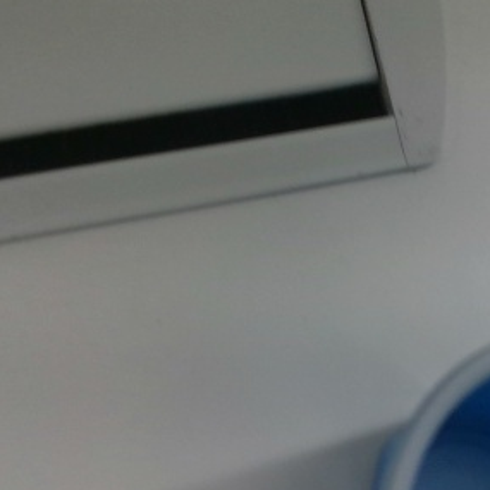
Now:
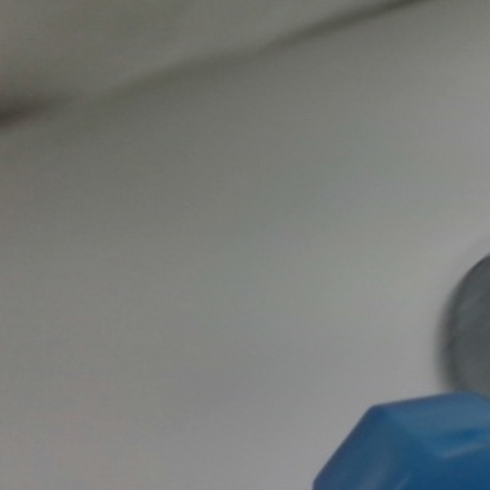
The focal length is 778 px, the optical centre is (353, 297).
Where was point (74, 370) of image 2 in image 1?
out of view
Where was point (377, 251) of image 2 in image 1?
out of view
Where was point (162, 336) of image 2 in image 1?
out of view
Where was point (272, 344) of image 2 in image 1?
out of view
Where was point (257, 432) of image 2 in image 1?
out of view
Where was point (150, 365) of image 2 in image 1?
out of view
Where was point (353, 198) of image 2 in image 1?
out of view
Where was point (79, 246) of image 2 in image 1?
out of view
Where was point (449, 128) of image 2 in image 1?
out of view
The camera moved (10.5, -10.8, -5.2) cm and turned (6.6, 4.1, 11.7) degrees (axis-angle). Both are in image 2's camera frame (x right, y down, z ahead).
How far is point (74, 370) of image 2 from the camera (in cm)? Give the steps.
Same point in image 1: out of view, so can't triangulate
Depth ≈ 28.5 cm
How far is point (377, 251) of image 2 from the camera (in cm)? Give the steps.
Same point in image 1: out of view, so can't triangulate
Depth ≈ 30.8 cm
